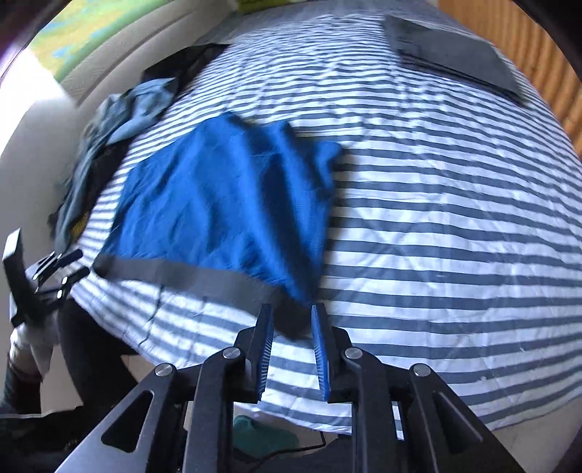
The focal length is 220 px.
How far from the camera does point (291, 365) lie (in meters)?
0.171

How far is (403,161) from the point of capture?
0.196 metres

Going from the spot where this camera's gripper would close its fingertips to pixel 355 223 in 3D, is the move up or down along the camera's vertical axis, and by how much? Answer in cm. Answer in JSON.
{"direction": "up", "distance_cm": 6.2}

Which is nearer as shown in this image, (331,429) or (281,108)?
(331,429)

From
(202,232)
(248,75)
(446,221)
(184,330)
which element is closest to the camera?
(446,221)

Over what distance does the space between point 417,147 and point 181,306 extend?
1.015 feet

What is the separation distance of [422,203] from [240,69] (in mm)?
461

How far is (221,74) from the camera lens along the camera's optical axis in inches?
15.12

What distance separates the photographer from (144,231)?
0.272 metres

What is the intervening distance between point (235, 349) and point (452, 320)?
0.551ft

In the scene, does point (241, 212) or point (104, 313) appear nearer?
point (241, 212)

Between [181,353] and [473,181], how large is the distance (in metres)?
0.354

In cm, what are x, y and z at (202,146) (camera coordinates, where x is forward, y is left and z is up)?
(25.6, 11.7, 13.8)

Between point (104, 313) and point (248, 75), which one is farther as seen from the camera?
point (248, 75)

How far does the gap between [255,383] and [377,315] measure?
12.9cm

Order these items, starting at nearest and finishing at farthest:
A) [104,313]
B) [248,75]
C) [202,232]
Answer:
[202,232] < [104,313] < [248,75]

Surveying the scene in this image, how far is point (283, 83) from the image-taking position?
293 millimetres

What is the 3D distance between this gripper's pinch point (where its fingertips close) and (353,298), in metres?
0.067

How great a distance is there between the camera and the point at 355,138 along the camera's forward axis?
0.724ft

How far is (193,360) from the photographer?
0.628 ft

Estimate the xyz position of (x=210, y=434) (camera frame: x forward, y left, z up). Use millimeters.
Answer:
(39, 20, -45)

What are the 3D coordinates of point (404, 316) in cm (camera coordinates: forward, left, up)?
(15.8, -9.0, -5.1)

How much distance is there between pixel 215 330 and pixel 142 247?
171 mm

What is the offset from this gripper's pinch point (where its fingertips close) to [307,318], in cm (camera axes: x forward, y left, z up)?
(4.6, -1.2, -1.8)

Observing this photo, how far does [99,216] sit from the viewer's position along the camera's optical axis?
0.360 m

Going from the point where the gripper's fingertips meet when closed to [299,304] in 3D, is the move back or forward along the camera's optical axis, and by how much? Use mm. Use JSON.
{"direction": "forward", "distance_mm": 42}

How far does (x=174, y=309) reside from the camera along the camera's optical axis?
0.222m
